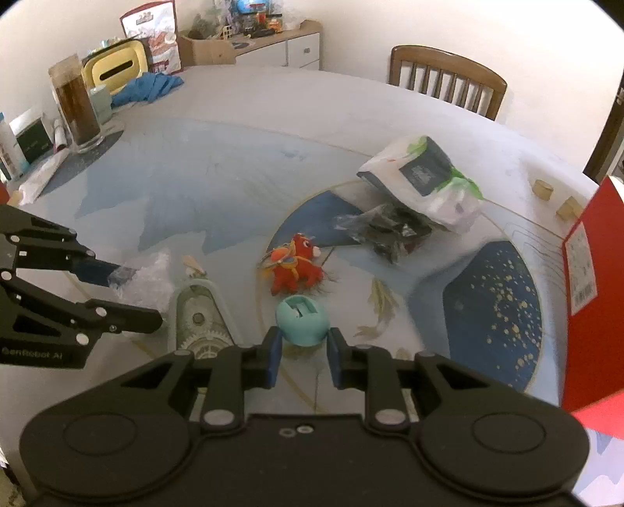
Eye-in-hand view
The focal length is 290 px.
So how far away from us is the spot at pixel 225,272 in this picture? approx. 8.7 in
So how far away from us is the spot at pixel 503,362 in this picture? approx. 6.7 in
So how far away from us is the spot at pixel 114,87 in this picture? approx. 19.4 in
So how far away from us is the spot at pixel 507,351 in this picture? approx. 6.9 in
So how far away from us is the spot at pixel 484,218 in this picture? approx. 10.2 in
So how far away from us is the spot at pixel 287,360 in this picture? approx. 7.0 in
